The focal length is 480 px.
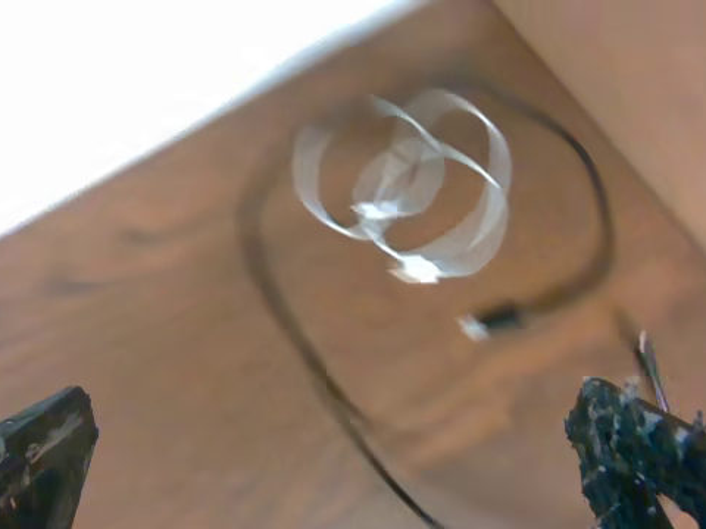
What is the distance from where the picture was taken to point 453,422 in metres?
0.34

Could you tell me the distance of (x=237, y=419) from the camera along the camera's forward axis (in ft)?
1.20

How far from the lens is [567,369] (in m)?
0.34

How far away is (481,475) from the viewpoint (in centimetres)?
33.4

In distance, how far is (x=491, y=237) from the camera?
37.8 cm

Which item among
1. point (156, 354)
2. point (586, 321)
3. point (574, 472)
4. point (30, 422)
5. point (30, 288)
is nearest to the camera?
point (30, 422)

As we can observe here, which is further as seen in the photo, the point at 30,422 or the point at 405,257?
the point at 405,257

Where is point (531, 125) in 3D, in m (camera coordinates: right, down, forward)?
(0.146, -0.114, 0.399)

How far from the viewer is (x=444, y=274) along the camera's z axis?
0.38m

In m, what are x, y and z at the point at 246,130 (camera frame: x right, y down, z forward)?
(-0.099, -0.125, 0.436)

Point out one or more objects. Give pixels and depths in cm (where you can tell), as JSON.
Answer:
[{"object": "white cable", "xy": [408, 182]}, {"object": "light wooden wall", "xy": [680, 134], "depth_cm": 32.4}, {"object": "black cable", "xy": [318, 368]}]

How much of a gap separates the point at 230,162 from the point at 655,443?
1.330 ft

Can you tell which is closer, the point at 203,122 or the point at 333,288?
the point at 333,288

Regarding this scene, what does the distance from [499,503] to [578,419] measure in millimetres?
271

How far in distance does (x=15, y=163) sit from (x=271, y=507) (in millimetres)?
342

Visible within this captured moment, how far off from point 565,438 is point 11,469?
0.34 meters

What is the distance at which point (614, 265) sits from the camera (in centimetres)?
36.1

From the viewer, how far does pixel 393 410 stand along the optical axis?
353 mm
